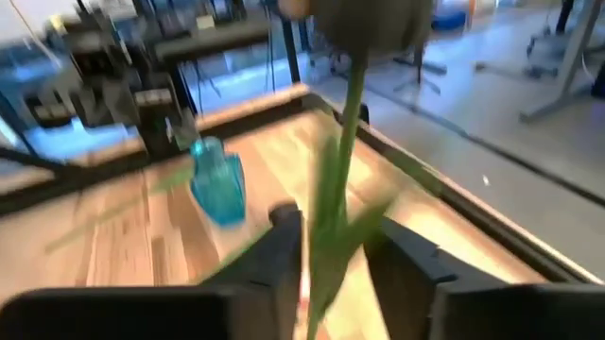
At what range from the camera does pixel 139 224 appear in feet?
1.650

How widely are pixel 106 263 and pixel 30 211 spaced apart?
270 mm

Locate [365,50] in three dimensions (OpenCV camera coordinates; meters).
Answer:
(0.016, -0.033, 0.085)

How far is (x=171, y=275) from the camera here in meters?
0.411

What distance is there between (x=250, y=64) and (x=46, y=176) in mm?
3008

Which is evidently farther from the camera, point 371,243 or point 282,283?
point 371,243

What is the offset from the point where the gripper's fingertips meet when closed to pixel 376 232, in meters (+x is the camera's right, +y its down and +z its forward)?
(0.011, 0.001, -0.014)

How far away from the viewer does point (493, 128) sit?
6.937ft

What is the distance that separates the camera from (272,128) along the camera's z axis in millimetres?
711

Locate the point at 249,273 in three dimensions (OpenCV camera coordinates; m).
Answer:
(-0.012, 0.021, 0.062)

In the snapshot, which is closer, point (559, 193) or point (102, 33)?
point (102, 33)

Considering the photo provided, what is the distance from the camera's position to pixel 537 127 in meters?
2.064

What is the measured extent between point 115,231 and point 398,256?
0.544 m

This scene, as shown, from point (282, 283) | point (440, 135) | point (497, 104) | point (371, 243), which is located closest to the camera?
point (282, 283)

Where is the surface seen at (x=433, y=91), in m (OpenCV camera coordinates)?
(1.107, -0.706, 2.717)

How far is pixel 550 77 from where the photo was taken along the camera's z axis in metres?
2.521

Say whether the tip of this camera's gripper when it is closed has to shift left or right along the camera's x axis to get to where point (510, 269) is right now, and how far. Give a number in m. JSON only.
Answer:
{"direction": "right", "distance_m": 0.225}

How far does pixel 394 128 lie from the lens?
2302 mm

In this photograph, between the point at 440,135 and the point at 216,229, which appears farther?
the point at 440,135

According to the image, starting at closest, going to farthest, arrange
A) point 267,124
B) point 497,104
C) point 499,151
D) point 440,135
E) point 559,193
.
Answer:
point 267,124, point 559,193, point 499,151, point 440,135, point 497,104

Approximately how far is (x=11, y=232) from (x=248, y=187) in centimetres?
41.6

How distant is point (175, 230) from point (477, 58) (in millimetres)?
3541

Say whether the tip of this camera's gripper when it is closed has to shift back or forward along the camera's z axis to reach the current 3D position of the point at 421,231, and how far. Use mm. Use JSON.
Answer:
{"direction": "forward", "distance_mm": 306}

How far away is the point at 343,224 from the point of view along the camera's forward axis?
113 millimetres

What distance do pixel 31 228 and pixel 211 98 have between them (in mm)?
2564

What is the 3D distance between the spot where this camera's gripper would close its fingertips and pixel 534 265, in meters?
0.358

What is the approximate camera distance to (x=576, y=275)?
327 millimetres
